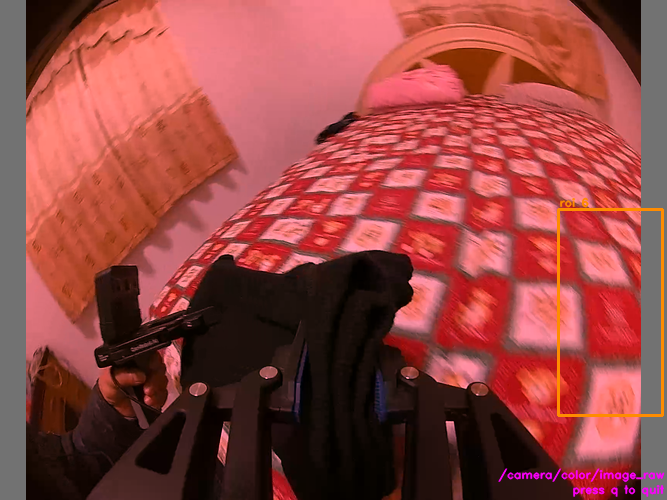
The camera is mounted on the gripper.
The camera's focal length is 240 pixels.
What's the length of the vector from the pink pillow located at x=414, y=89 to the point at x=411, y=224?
Approximately 1.151m.
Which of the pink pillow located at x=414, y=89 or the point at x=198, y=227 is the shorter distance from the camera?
The pink pillow located at x=414, y=89.
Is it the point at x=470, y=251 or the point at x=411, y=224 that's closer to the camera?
The point at x=470, y=251.
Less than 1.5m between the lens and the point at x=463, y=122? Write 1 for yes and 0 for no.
1
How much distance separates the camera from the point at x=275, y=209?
Approximately 0.626m.
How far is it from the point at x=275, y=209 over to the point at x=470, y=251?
Approximately 0.507m.
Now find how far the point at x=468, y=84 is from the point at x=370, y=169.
Approximately 1.271m.
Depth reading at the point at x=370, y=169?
Approximately 0.576m.
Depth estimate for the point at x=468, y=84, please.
Approximately 1.011m.
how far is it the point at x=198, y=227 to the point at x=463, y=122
Approximately 1.559m.
